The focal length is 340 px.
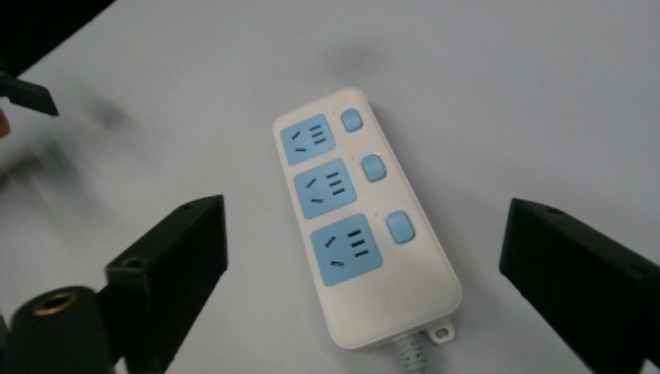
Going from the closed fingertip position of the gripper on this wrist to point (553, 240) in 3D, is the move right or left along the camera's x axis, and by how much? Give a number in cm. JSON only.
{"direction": "right", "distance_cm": 4.3}

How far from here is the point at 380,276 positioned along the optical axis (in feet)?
0.58

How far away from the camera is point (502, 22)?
27.2 centimetres

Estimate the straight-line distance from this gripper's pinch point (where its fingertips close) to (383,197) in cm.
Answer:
8.8

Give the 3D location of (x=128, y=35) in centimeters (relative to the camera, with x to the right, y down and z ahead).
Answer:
(-26.1, -19.7, 43.6)

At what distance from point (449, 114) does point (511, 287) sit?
0.410 feet

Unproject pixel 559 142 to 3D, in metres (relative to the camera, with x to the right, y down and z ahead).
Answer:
(0.146, -0.028, 0.213)

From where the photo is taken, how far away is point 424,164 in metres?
0.23

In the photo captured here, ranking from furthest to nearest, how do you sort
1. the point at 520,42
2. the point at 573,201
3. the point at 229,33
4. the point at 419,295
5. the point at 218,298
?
the point at 229,33 > the point at 520,42 > the point at 218,298 > the point at 573,201 > the point at 419,295

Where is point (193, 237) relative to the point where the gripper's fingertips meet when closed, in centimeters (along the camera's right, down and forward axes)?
(-4.1, 0.5, -3.3)

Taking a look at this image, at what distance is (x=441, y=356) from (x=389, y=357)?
0.03 meters

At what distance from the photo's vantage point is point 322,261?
189mm

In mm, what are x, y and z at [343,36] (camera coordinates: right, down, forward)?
(13, -141, 317)

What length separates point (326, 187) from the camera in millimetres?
211

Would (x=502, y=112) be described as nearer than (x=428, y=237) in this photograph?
No

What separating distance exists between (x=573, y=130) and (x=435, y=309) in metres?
0.15

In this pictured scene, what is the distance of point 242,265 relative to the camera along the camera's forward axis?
23.4cm

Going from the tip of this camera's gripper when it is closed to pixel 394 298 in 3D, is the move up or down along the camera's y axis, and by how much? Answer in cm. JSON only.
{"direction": "down", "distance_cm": 5.0}

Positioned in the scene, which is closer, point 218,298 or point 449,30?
point 218,298

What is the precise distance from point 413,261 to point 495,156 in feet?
0.32

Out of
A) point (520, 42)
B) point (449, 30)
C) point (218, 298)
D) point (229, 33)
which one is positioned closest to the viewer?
point (218, 298)

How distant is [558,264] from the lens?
0.255 ft

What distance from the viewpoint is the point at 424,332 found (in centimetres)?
18.4

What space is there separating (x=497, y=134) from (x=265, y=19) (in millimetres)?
271

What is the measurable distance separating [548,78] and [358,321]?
21.1 centimetres

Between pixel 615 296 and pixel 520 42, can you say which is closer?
pixel 615 296

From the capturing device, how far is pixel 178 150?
0.31 meters
